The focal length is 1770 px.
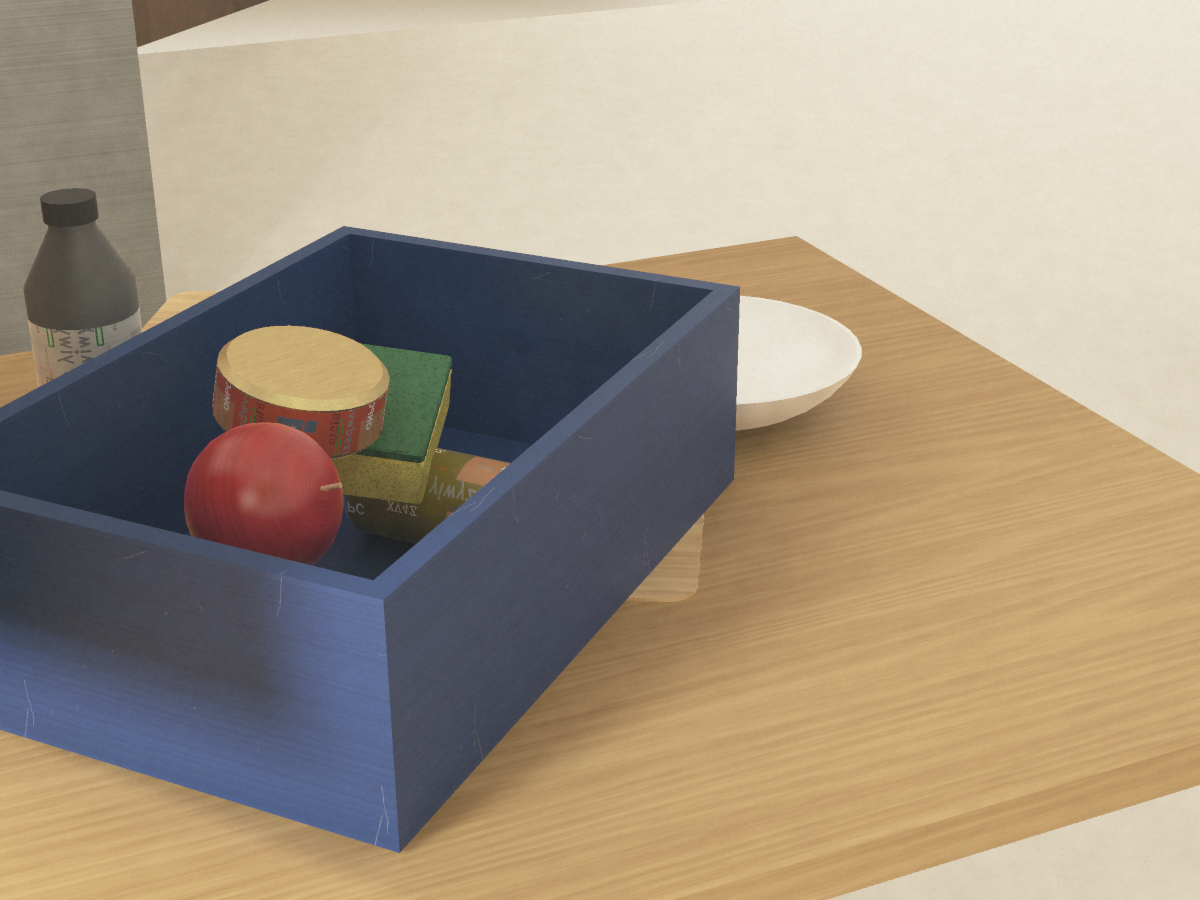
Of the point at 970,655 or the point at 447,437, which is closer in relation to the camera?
the point at 970,655

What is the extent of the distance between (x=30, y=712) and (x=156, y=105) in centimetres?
426.2

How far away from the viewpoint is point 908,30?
5631mm

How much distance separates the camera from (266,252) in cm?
370.9

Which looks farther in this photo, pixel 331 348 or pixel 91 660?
pixel 331 348

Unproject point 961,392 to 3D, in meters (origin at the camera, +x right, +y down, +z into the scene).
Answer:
(0.236, -0.038, 1.156)

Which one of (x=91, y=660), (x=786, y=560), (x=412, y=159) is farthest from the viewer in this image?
(x=412, y=159)

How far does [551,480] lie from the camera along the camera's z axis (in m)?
0.799

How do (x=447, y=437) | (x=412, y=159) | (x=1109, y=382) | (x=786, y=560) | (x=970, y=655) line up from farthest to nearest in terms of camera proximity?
(x=412, y=159) → (x=1109, y=382) → (x=447, y=437) → (x=786, y=560) → (x=970, y=655)

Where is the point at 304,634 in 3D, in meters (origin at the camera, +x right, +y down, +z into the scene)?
(-0.117, 0.073, 0.701)

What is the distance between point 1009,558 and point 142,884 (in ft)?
1.594

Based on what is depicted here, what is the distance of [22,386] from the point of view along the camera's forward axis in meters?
1.171

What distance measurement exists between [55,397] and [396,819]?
0.287 meters

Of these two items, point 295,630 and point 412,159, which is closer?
point 295,630

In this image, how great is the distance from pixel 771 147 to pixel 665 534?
3581mm

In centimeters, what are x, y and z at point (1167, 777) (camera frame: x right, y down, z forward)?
(25.7, 14.8, 80.2)

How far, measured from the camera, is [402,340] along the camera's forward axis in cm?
108.7

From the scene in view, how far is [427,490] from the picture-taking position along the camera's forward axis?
0.925m

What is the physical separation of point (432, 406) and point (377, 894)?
299 millimetres

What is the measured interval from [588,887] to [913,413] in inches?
19.86

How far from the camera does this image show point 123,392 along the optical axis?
0.904 meters

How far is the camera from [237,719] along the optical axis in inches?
29.03

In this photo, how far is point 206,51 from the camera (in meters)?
5.399
